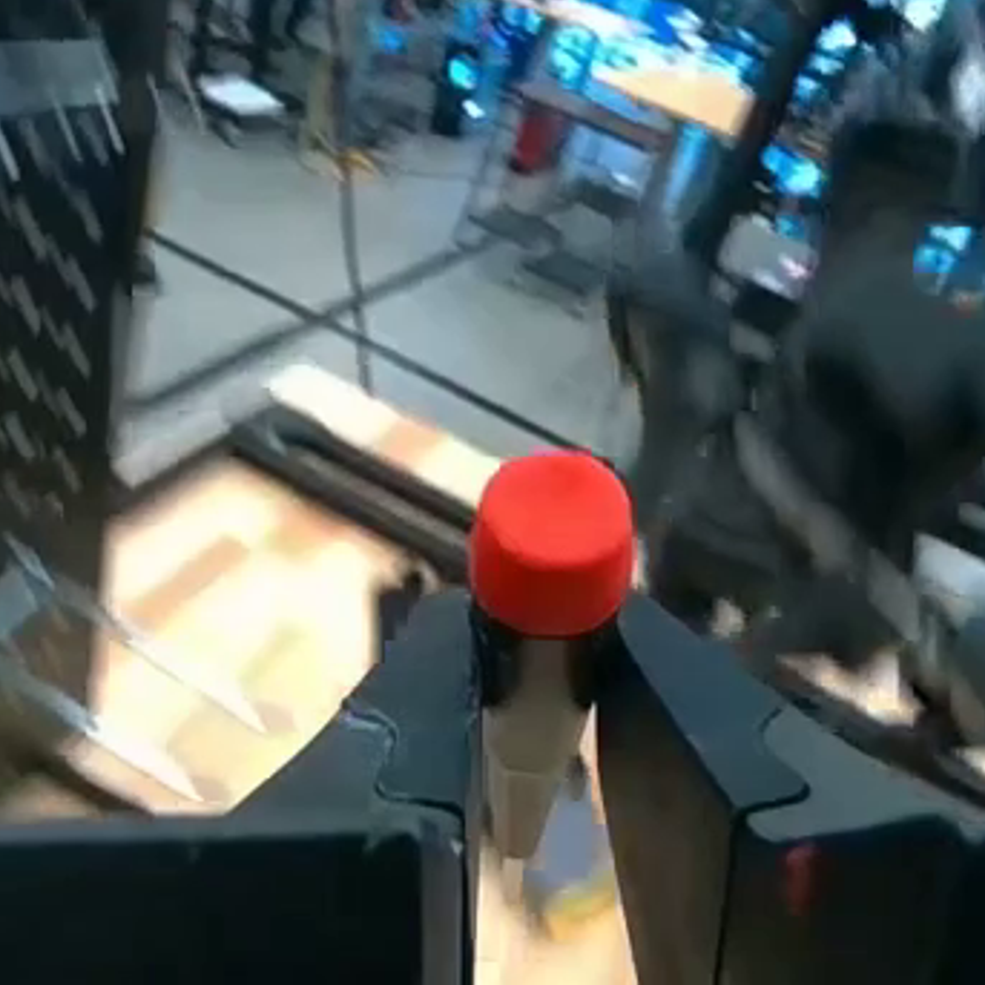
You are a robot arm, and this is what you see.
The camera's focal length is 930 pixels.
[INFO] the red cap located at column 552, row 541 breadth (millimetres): 16
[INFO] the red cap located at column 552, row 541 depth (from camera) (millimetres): 87
